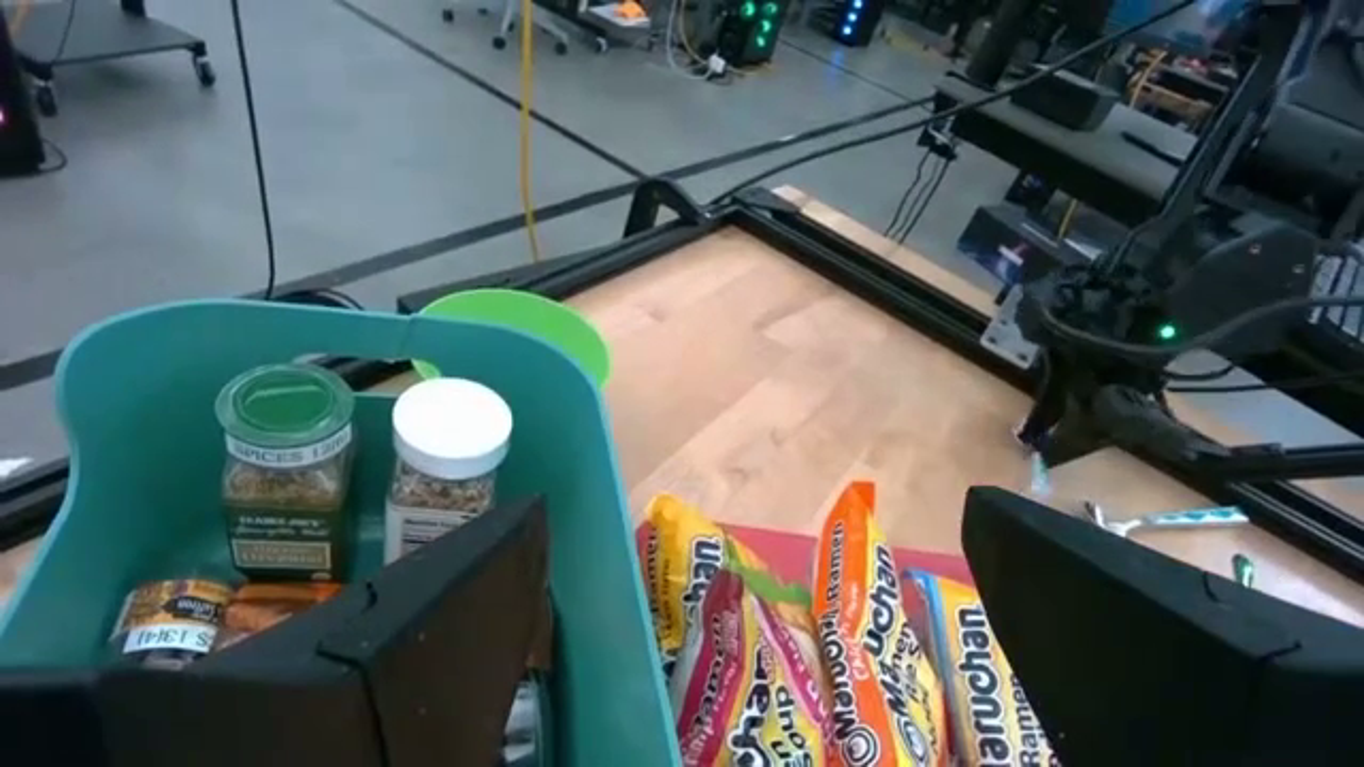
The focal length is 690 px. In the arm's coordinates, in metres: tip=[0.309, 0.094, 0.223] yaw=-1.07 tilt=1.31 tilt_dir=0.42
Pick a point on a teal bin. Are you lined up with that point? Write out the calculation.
Teal bin: pixel (128, 427)
Spot straight below the gripper: below the picture
Offset right in the picture ≈ -0.186 m
Offset up in the picture ≈ 0.121 m
Picture right, in the arm's axes = (cos(yaw), sin(yaw)) = (cos(-1.07), sin(-1.07)) = (0.480, -0.877)
Picture up, in the arm's axes = (-sin(yaw), cos(yaw)) = (0.877, 0.480)
Move = offset right × picture right + offset up × picture up = -0.186 × (0.480, -0.877) + 0.121 × (0.877, 0.480) = (0.017, 0.221) m
Goal = tip + move = (0.309, 0.094) + (0.017, 0.221) = (0.326, 0.315) m
Distance to move = √(0.017² + 0.221²) = 0.222 m
Lined up (within 0.02 m)? 0.222 ≥ 0.02, so no
